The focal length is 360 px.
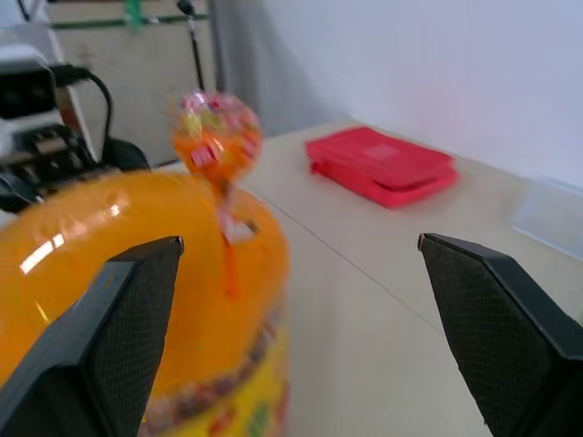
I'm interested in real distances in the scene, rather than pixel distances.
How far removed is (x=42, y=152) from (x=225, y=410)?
21.9 cm

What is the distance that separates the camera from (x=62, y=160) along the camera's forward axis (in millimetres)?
252

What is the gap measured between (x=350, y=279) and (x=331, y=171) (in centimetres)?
24.8

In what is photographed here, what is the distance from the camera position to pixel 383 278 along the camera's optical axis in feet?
1.315

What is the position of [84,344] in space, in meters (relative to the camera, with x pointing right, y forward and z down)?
(-0.032, 0.057, 0.020)

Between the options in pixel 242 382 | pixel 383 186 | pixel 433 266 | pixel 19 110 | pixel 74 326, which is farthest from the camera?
pixel 383 186

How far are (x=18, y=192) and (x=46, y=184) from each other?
1.24 inches

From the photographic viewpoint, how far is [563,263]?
409mm

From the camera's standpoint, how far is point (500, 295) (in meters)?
0.068

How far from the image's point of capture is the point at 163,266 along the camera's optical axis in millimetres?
88

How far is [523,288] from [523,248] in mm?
444

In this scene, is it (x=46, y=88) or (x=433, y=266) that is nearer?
(x=433, y=266)

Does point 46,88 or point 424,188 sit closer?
point 46,88

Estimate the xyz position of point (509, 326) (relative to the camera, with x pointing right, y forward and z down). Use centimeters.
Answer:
(4.1, 6.5, 2.0)

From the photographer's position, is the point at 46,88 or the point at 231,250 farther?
the point at 46,88

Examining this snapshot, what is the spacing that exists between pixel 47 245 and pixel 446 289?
14.7 cm

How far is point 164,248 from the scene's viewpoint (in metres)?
0.090

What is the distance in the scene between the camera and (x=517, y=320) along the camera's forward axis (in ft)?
0.208

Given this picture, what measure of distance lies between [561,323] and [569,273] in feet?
1.416

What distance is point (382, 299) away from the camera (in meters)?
0.374

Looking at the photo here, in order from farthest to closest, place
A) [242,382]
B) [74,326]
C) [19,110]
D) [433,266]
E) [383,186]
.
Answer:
[383,186], [19,110], [242,382], [433,266], [74,326]

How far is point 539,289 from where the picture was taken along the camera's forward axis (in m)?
0.067

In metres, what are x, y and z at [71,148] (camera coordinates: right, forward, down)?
(-0.155, 0.258, -0.049)
